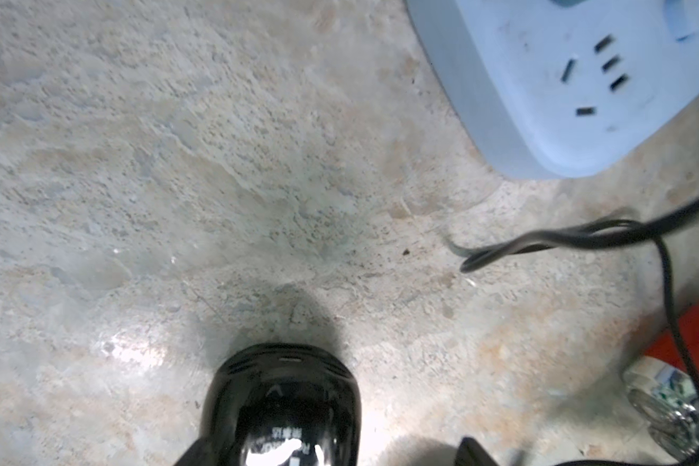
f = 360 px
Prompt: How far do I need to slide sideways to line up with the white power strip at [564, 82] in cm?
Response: 7.1 cm to the right

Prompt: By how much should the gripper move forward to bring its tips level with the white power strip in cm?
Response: 5.6 cm

